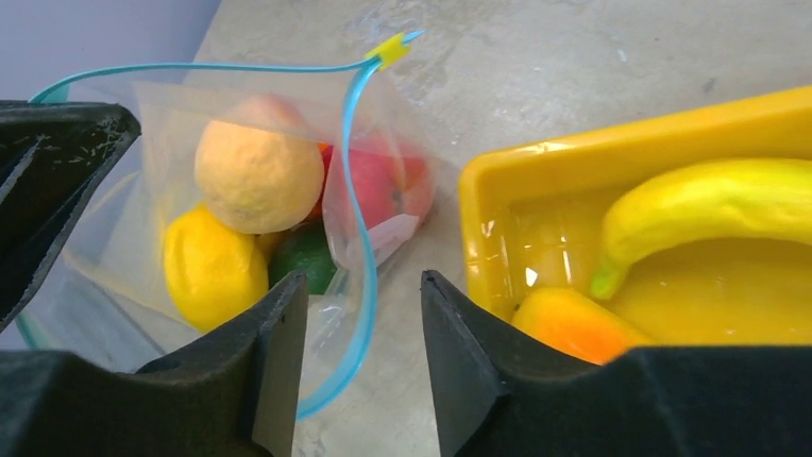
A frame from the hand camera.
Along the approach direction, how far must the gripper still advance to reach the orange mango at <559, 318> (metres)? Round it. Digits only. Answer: 0.04
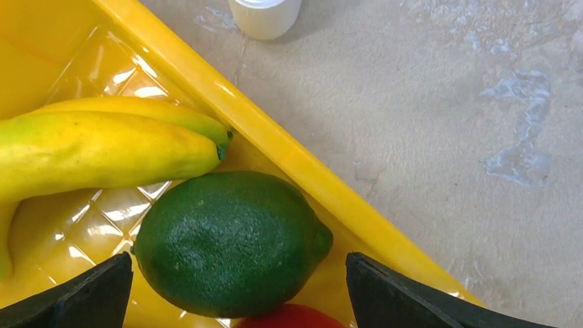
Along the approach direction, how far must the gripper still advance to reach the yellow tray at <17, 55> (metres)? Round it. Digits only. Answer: 0.09
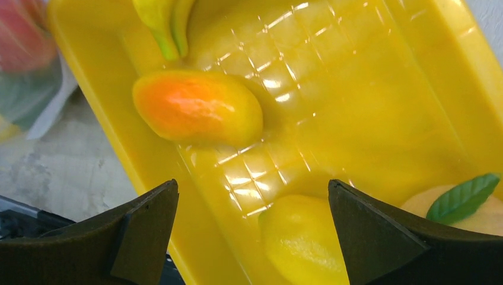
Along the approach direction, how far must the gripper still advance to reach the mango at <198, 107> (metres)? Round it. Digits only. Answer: 0.07
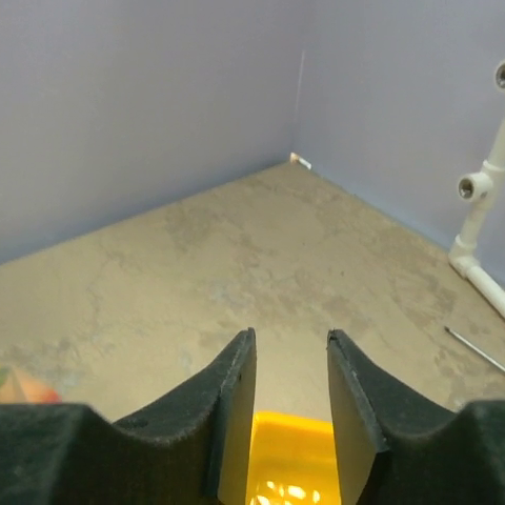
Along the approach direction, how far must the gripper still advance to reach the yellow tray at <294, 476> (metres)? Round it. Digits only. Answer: 0.06
